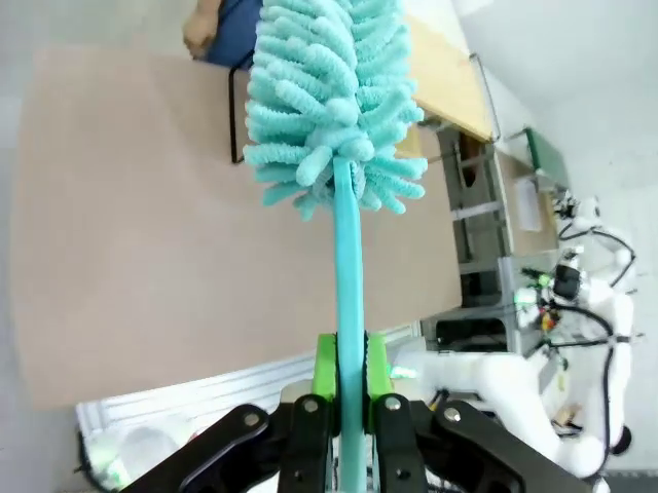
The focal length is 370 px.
### How far into the scene is the point at [9, 184], counting from the camera? Measure in m. Roughly is fine. Format: JSON
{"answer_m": 0.4}

### What's the depth to the point at [386, 390]? Measure in m. Roughly is fine. Format: JSON
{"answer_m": 0.1}

### I want to know how far the point at [527, 294] is from the camera. Measure in m. Roughly is fine. Format: JSON
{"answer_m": 2.0}

### Find the depth of the point at [505, 196]. Measure in m. Roughly is fine. Format: JSON
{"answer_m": 1.9}

### Quick check: how far is the teal fluffy duster at [329, 92] from the point at [386, 390]? Measure in m. Roughly is fine. Format: JSON
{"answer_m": 0.1}

### how far is it the point at [505, 196] to the point at [579, 150]
Measure in m. Roughly is fine. Format: JSON
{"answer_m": 1.9}

### What's the depth of the point at [562, 180] in this frame? Measure in m. Roughly is fine. Format: JSON
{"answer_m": 2.4}

